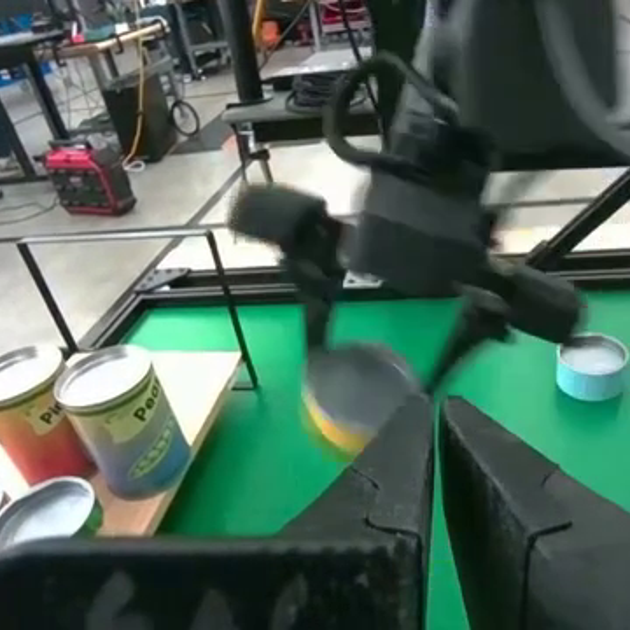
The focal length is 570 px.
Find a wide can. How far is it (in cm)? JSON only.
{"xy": [111, 396], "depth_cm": 37.9}
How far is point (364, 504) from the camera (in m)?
0.064
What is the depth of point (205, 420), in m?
0.497
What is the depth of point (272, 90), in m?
1.118
